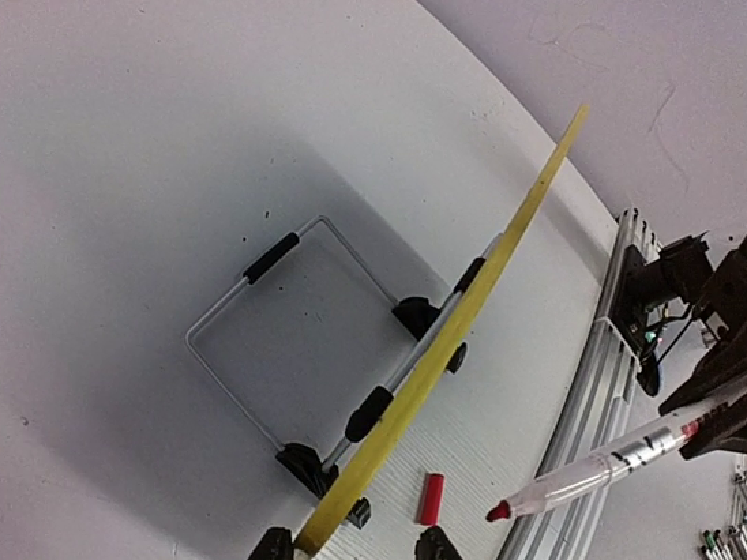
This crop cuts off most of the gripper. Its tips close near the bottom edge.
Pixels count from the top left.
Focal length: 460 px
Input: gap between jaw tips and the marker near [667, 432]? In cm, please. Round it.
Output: 9 cm
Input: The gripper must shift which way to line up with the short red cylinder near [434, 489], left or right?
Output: right
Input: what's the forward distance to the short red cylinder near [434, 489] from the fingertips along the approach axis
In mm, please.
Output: 180 mm
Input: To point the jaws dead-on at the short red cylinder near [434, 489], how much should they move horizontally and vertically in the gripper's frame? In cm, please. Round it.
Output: right by 6 cm, down by 18 cm
